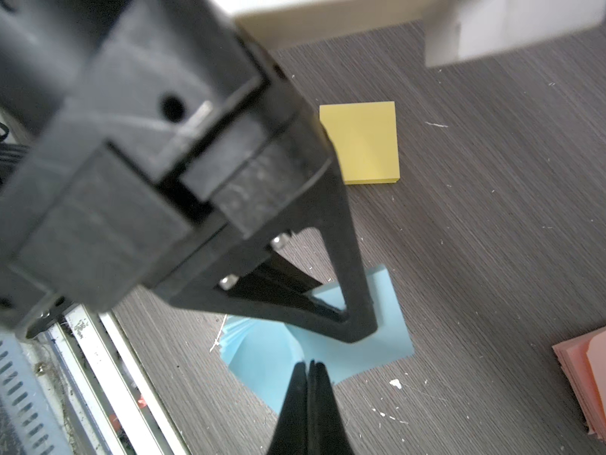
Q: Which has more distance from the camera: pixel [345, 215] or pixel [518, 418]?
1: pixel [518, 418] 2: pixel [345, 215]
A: 1: pixel [518, 418]
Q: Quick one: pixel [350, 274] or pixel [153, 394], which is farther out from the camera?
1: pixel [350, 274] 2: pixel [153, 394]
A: 2: pixel [153, 394]
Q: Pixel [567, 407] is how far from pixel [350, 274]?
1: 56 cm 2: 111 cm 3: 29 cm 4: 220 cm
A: 3: 29 cm
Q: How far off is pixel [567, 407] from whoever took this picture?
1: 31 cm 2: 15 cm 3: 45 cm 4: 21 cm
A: 4: 21 cm
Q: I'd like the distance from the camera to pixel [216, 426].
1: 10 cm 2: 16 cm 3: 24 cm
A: 3: 24 cm
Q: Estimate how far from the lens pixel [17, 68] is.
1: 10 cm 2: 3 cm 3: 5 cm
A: 3: 5 cm
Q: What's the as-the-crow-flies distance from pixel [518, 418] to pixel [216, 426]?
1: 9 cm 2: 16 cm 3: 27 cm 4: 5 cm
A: 3: 27 cm
